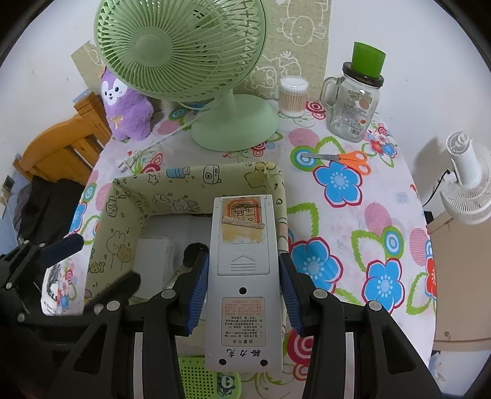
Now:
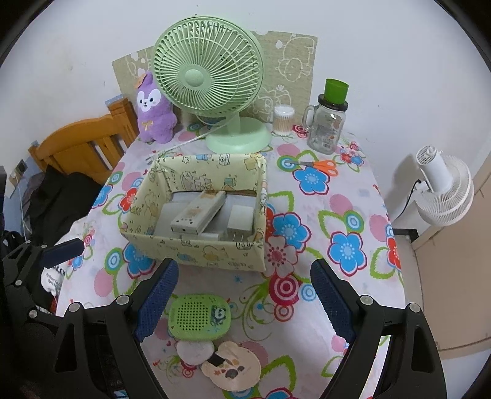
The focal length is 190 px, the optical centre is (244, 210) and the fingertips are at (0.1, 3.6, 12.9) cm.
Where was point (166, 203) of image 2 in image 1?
[141, 239]
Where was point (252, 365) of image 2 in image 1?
out of view
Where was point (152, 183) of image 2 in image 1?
[113, 218]
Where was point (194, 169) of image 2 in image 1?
[169, 191]
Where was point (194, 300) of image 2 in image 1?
[194, 364]
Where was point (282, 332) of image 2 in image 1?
[302, 389]
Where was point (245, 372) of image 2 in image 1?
out of view
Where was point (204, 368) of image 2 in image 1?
out of view
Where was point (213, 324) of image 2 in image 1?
[221, 394]
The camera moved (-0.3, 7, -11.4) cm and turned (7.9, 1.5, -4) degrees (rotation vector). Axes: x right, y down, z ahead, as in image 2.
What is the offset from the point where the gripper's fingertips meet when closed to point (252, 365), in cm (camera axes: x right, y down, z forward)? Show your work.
Same point in image 1: out of view, so can't triangulate
Depth by eye ≈ 19.5 cm
Right of the camera ≈ 1.1 cm
Down from the camera ≈ 21.2 cm
Offset = (right, down, depth) - fingertips = (1.1, 21.2, 19.5) - (0.1, 3.6, 12.9) = (1.0, 17.6, 6.6) cm
Would the fingertips close on that exact spot? no
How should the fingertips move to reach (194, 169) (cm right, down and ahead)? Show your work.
Same point in image 1: (169, 191)
Lens distortion: small
With the camera's turn undone = (169, 191) rotated by (-7.9, -1.5, 4) degrees = (164, 212)
Disparity in y = 212 - 169 = 43 px
Pixels from centre = 212 - 210 = 2 px
Depth = (focal length * move down - pixels from centre * move ahead) / disparity = (190 * 7 - 2 * (-11.4)) / 43 = (1330 - (-22.8)) / 43 = 1352.8 / 43 = 31.5 cm
Right of the camera ≈ -8.5 cm
Down from the camera ≈ -7.0 cm
Offset = (right, down, depth) - fingertips = (-8.5, -7.0, 31.5) - (0.1, 3.6, 12.9) = (-8.6, -10.6, 18.6) cm
Would the fingertips close on that exact spot? no
